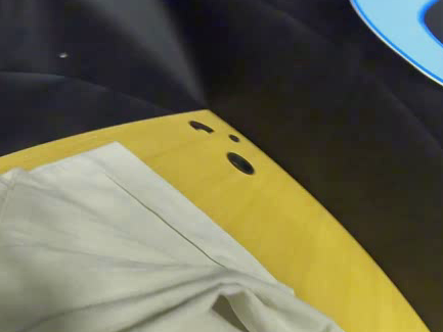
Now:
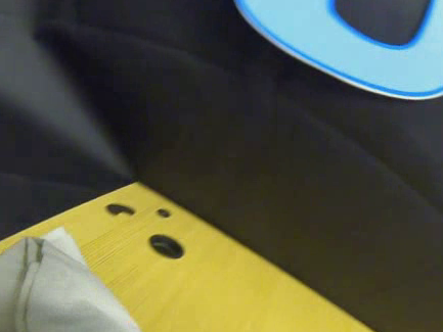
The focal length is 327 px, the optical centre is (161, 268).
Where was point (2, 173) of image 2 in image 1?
[87, 82]
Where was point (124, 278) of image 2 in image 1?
[206, 181]
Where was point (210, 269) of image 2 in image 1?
[263, 192]
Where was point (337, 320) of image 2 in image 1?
[359, 261]
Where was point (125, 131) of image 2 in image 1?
[213, 65]
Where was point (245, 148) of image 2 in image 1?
[315, 96]
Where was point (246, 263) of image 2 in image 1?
[289, 197]
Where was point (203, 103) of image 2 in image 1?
[289, 55]
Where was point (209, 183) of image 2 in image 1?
[276, 120]
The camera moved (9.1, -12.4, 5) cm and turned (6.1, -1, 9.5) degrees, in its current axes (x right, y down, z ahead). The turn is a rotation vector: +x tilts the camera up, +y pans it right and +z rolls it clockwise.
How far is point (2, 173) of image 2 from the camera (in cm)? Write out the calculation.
Match in image 1: (87, 82)
Lens distortion: too large to triangulate
Depth by eye ≈ 51.3 cm
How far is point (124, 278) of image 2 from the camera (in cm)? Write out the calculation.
Match in image 1: (206, 181)
Lens distortion: too large to triangulate
Depth by eye ≈ 42.3 cm
